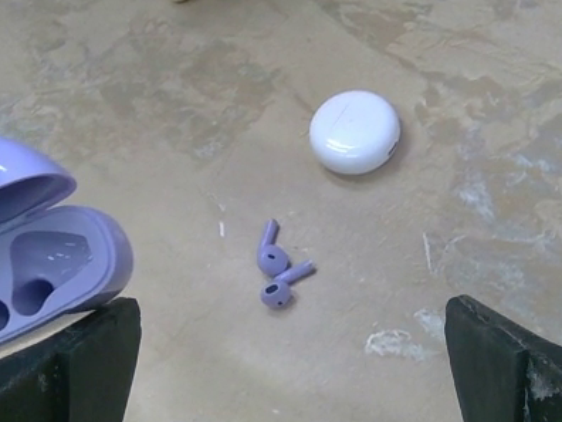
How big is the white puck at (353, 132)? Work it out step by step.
Real size ≈ 4.8 cm
Edges: (310, 132), (399, 132)
Size in pixels = 399 - 310 = 89 px
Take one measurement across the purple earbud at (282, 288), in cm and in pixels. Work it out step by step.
Real size ≈ 3.1 cm
Edges: (267, 306), (307, 261)
Size in pixels = sqrt((307 - 267)^2 + (306 - 261)^2) = 60 px
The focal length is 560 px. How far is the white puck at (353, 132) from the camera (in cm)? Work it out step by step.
Depth = focal length * real size / size in pixels = 560 * 4.8 / 89 = 30.2 cm
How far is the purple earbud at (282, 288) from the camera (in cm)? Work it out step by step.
Depth = focal length * real size / size in pixels = 560 * 3.1 / 60 = 28.9 cm
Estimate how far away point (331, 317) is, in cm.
28.1
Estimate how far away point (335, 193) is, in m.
0.31
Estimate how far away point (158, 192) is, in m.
0.34
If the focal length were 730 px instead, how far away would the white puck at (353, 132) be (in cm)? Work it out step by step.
Depth = focal length * real size / size in pixels = 730 * 4.8 / 89 = 39.4 cm
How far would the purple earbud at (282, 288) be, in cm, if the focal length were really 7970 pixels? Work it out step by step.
Depth = focal length * real size / size in pixels = 7970 * 3.1 / 60 = 411.8 cm
